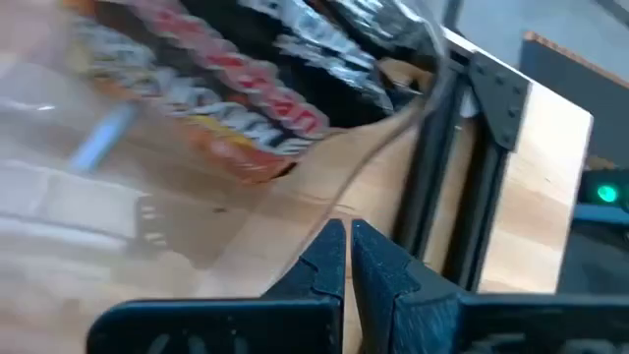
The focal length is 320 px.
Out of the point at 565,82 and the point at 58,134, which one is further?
the point at 565,82

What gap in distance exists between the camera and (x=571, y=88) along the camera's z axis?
1.598 metres

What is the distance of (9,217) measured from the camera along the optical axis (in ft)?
0.540

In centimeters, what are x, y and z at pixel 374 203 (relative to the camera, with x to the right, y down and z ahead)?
(4.0, 1.9, 23.4)

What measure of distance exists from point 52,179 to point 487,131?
28.7cm

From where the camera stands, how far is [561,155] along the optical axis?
0.297 m

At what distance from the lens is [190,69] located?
0.122 meters

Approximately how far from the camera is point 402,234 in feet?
0.765

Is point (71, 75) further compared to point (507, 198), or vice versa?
point (507, 198)

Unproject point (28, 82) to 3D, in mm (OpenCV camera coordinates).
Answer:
(-155, -50, 168)

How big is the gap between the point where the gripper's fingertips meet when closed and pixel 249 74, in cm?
7.0

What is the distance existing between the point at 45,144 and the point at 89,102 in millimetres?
31

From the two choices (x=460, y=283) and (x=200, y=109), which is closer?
(x=200, y=109)

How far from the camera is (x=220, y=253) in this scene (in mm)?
199

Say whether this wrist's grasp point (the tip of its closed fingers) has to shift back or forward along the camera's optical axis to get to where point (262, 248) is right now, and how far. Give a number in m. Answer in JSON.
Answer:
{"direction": "forward", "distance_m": 0.099}

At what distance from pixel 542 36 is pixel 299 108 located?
1894 mm

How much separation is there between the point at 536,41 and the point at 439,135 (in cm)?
170.5

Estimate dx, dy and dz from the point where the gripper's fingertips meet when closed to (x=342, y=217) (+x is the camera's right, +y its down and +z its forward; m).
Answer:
(0.005, 0.011, 0.117)

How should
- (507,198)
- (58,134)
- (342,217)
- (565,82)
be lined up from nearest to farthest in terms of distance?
(58,134) → (342,217) → (507,198) → (565,82)

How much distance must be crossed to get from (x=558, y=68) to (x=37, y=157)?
200.8 centimetres

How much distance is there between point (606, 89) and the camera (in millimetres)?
1695

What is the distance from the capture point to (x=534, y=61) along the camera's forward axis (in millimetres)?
1510

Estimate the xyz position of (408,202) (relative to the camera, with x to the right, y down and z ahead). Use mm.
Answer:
(65, 19, 238)

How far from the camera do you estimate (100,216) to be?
7.01 inches

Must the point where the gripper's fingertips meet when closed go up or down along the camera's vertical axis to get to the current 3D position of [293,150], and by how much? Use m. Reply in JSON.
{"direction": "up", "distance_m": 0.030}

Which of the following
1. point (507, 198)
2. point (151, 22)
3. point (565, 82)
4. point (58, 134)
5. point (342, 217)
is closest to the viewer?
point (151, 22)
